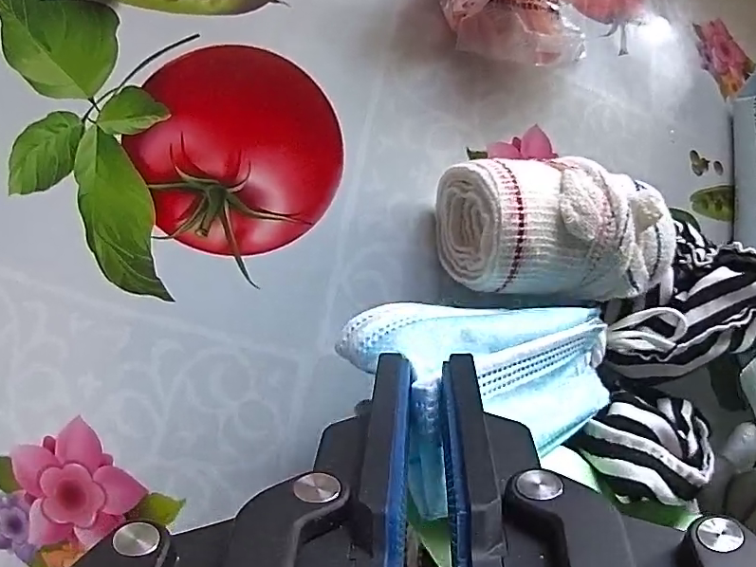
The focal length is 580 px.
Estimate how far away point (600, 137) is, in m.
0.229
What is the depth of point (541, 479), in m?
0.081
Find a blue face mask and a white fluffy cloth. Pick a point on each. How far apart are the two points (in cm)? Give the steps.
Blue face mask: at (535, 359), depth: about 15.0 cm
White fluffy cloth: at (566, 227), depth: about 16.3 cm
Gap across the image: about 3.7 cm
Depth gap = 16.3 - 15.0 = 1.3 cm
Total distance = sqrt(gap across the image^2 + depth gap^2) = sqrt(3.7^2 + 1.3^2) = 3.9 cm
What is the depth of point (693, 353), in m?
0.183
